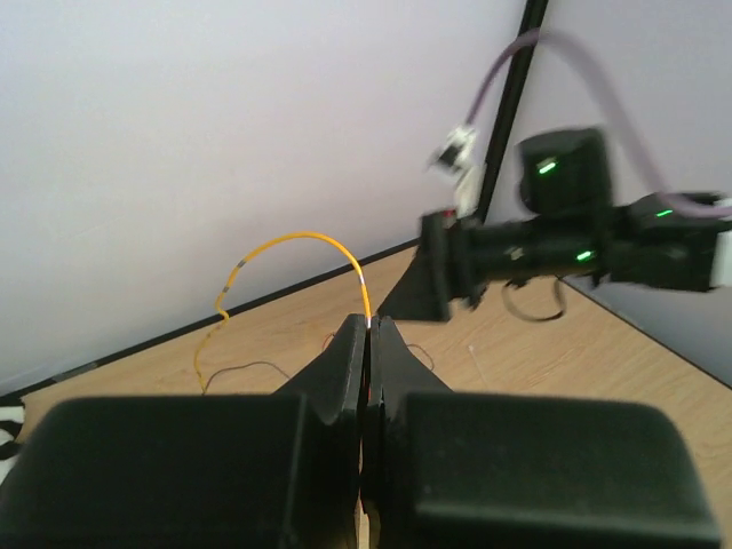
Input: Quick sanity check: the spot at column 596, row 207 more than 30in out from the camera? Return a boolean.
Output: false
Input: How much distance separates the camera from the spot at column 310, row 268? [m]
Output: 0.854m
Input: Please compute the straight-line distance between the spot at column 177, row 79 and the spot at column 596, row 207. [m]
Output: 0.483m
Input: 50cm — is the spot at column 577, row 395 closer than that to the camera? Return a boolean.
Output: false
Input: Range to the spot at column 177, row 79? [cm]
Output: 53.4cm
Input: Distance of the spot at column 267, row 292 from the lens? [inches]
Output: 32.3in
